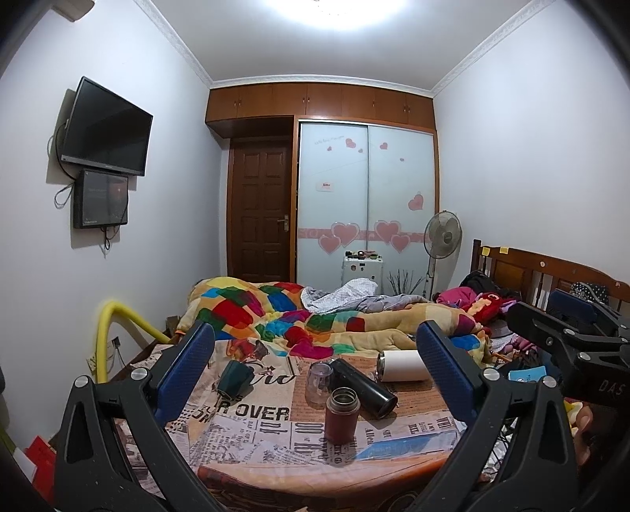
Q: Which one is more in the foreground, the black flask at [364, 386] or the table at [243, 433]?
A: The table.
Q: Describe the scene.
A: A bedroom with pale walls has a messy bed covered by a colourful patchwork blanket. In front, between dark gripper jaws, several cups and bottles sit on a newspaper-print surface. Behind are a wooden door, a wardrobe with hearts on its sliding doors, a fan and a wall-mounted TV.
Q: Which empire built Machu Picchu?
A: Machu Picchu was built by the Inca Empire.
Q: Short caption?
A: Cups and bottles in a cluttered bedroom
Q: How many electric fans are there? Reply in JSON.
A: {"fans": 1}
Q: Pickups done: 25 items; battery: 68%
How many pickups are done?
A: 25 items
